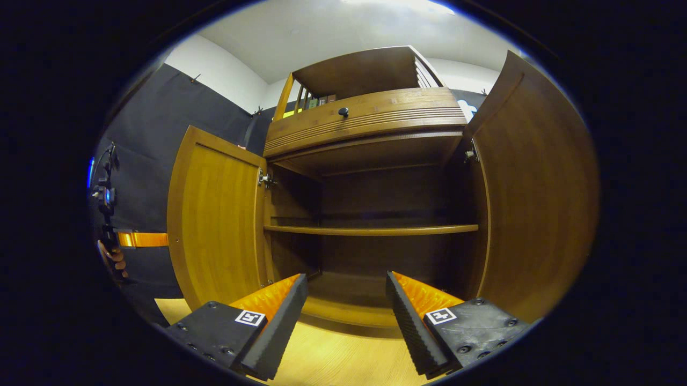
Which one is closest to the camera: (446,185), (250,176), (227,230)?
(227,230)

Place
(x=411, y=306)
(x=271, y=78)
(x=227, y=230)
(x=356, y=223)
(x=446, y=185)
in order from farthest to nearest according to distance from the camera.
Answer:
(x=271, y=78) → (x=356, y=223) → (x=446, y=185) → (x=227, y=230) → (x=411, y=306)

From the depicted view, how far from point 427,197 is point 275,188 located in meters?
0.54

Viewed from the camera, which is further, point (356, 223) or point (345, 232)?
point (356, 223)

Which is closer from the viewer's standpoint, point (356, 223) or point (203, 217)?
point (203, 217)

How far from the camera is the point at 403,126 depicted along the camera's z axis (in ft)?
1.09

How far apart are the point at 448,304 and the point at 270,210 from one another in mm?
507

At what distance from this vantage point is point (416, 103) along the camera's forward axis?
32.7 cm

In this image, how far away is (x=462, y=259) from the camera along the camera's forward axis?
342 millimetres

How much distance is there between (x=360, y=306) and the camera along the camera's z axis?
42.9cm

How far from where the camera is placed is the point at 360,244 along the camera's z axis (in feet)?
2.18

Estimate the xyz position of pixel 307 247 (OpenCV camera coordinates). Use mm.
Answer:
(-147, 228, 644)

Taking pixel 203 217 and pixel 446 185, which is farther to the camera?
pixel 446 185

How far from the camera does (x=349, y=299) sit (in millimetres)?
480

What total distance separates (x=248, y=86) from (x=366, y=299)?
2.43 m

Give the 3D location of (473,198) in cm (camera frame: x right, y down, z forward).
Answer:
(27.5, 0.2, 29.5)

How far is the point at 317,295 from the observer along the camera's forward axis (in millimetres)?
507

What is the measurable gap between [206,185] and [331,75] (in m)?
0.79

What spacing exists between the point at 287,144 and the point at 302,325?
60.3 cm

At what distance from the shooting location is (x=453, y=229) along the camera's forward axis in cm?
27.1

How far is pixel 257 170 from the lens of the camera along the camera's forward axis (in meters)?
0.44

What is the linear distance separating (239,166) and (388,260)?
24.43 inches

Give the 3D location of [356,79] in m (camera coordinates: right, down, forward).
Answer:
(0.058, -0.673, 0.672)
